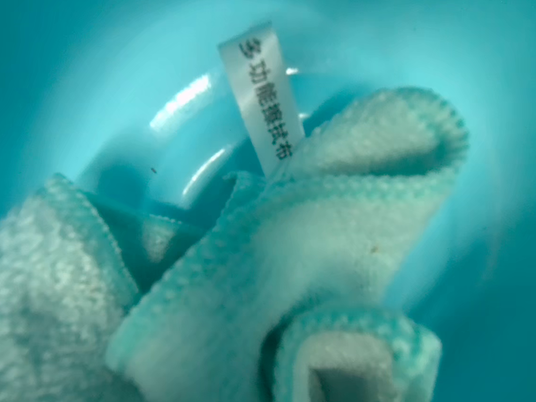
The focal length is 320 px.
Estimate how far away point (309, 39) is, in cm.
8.5
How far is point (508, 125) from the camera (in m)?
0.089
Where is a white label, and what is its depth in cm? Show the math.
Position in the image: (252, 55)
Edges: (239, 109), (291, 91)
Apparent size = √((291 - 239)² + (109 - 91)²) = 55 px
Physical size ≈ 1.5 cm
Depth = focal length · physical size / apparent size = 320 · 1.5 / 55 = 8.7 cm
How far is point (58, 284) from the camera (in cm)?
6.5
